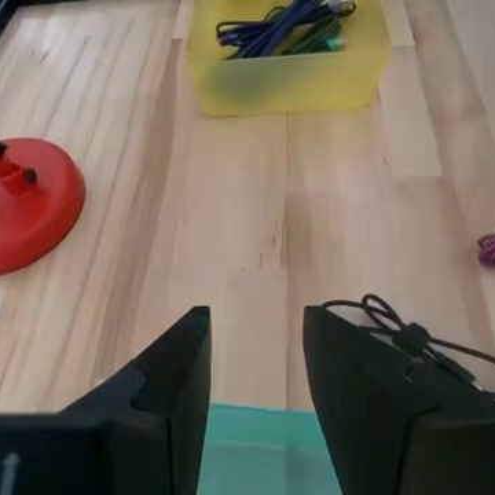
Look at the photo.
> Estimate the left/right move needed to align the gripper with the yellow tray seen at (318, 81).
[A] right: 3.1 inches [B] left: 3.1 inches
A
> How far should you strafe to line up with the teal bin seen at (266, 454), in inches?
Right: 0.7 inches.
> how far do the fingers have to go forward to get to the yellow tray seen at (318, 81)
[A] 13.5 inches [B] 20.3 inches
A
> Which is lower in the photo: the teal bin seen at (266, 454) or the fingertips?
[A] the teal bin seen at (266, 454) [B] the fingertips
A
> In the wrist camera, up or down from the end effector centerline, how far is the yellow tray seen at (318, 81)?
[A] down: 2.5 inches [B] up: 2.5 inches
B
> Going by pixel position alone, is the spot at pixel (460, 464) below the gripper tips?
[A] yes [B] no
A
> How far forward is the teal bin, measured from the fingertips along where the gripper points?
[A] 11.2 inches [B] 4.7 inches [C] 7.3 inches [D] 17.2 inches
B
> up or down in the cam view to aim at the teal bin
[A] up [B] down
B
